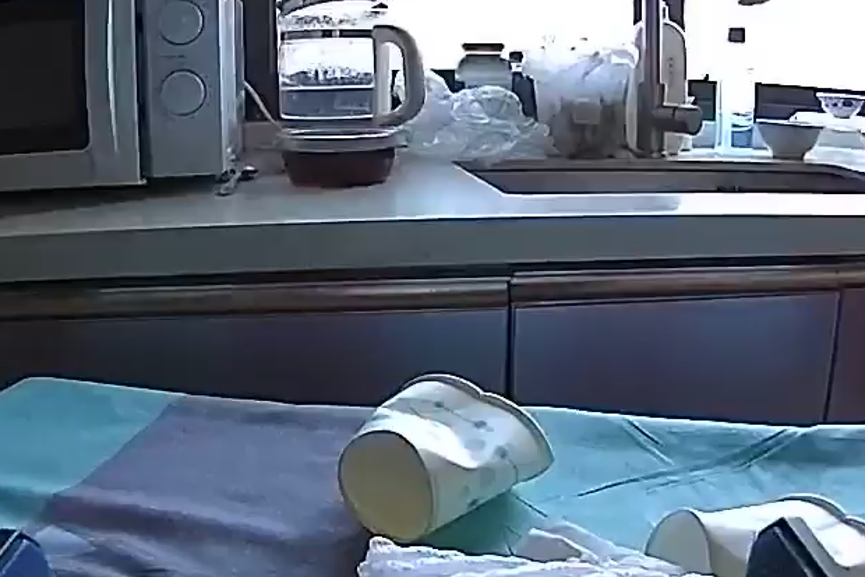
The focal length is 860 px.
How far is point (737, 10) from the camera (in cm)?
125.5
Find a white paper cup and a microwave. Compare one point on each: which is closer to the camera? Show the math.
White paper cup: pixel (445, 443), depth ≈ 36.9 cm
Microwave: pixel (89, 64), depth ≈ 79.1 cm
Compare the depths: 36.9 < 79.1
Closer to the camera: white paper cup
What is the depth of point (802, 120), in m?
1.284
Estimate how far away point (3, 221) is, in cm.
73.3
